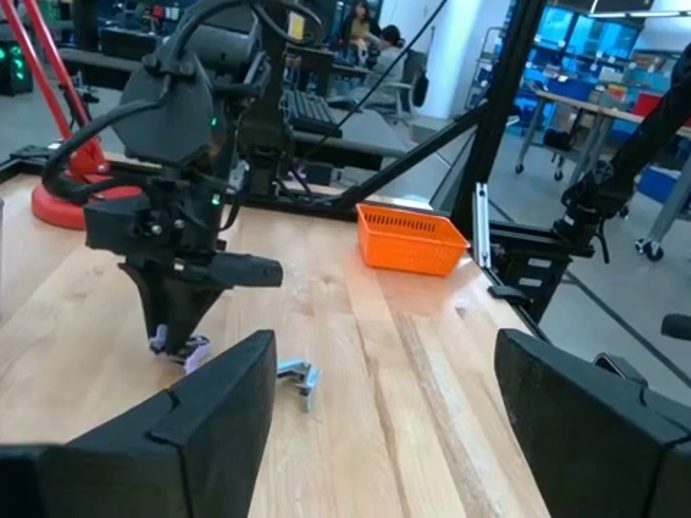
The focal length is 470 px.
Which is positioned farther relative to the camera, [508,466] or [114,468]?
[508,466]

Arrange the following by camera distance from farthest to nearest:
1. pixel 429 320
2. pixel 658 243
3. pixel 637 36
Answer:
pixel 637 36 → pixel 658 243 → pixel 429 320

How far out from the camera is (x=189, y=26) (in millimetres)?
312

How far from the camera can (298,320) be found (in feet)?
1.670

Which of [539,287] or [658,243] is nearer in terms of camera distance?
[539,287]

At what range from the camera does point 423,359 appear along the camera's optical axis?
1.607 ft

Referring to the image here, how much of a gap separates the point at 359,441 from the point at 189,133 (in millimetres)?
263

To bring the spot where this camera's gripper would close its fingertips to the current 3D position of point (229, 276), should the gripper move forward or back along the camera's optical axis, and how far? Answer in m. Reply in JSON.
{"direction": "forward", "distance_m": 0.237}

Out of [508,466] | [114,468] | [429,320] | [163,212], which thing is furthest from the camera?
[429,320]

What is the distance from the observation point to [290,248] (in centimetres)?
66.7

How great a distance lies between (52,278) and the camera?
482 millimetres

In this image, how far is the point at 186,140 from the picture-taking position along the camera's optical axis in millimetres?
300

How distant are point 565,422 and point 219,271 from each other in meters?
0.299

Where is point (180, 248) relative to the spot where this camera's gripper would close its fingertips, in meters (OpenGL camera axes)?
(-0.135, 0.028, -0.245)

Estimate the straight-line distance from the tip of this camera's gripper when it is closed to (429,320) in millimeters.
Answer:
470

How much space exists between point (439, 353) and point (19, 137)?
3.801 metres

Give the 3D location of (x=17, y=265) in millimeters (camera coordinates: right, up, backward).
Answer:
(-349, -7, -488)

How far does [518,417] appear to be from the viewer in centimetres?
9.4

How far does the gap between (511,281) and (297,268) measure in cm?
46.4

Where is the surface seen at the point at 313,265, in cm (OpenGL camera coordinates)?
(-4.4, -0.9, -63.1)

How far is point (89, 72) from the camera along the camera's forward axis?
0.992 meters

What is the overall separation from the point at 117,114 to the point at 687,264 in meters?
4.469

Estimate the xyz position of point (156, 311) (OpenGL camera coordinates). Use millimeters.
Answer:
(-159, -44, -388)

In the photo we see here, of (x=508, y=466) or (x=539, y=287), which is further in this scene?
(x=539, y=287)

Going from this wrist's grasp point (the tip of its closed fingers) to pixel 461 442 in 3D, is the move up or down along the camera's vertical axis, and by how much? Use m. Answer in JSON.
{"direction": "down", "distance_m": 0.135}

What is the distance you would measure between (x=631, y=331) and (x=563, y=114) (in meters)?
3.005

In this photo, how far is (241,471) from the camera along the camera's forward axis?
82mm
